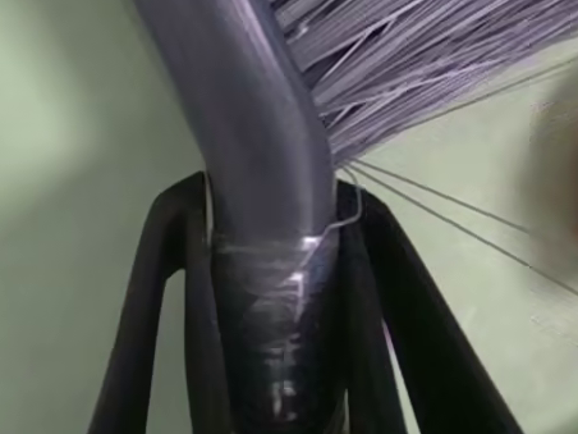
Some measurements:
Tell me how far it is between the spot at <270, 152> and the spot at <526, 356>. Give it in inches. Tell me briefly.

About 3.1 inches.

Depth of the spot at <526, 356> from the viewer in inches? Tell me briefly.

Depth: 6.2 inches.

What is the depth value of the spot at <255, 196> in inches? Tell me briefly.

Looks like 4.1 inches.

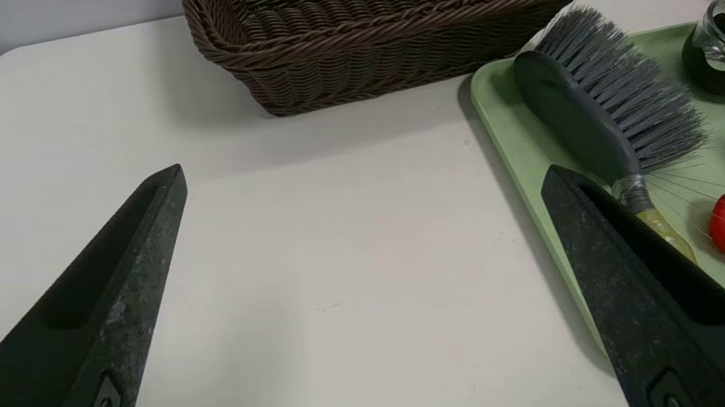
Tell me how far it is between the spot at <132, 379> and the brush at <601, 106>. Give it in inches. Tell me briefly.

About 13.4 inches.

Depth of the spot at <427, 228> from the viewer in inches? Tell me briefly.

Depth: 13.5 inches.

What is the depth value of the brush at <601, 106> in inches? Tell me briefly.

Looks like 13.3 inches.

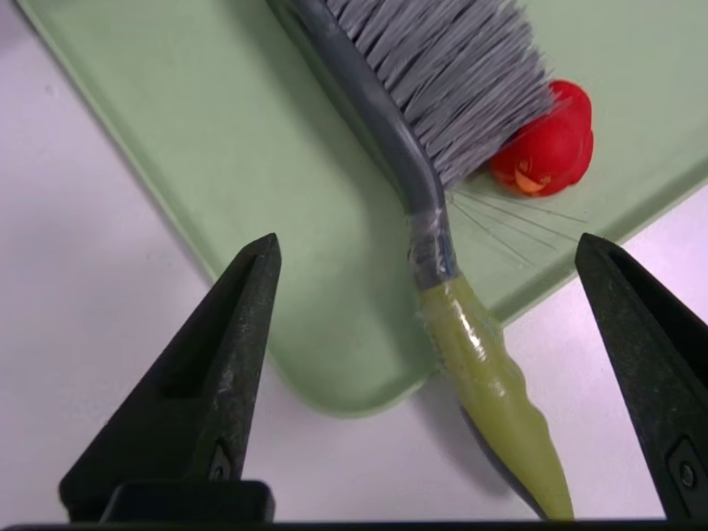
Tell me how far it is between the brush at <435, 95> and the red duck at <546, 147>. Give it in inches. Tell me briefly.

About 1.9 inches.

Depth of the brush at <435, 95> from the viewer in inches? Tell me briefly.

Depth: 7.4 inches.

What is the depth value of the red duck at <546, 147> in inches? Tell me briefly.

Looks like 7.3 inches.

